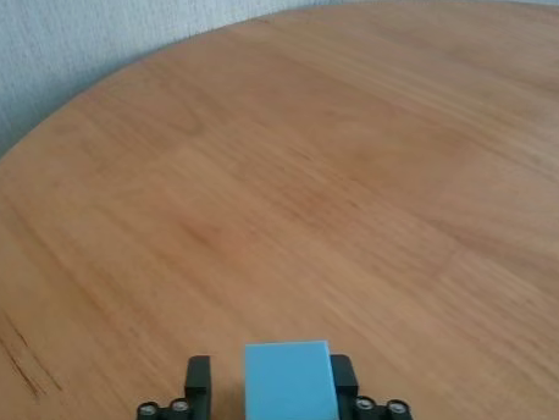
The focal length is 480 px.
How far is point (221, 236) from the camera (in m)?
0.247
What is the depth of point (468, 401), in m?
0.183
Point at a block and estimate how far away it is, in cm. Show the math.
Pixel: (289, 385)
Edge pixels: (245, 401), (336, 397)
Size in pixels = sqrt((336 - 245)^2 + (401 - 397)^2) = 91 px
Actual size ≈ 2.9 cm
Depth = focal length * actual size / size in pixels = 480 * 2.9 / 91 = 15.3 cm
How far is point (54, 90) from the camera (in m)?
0.375
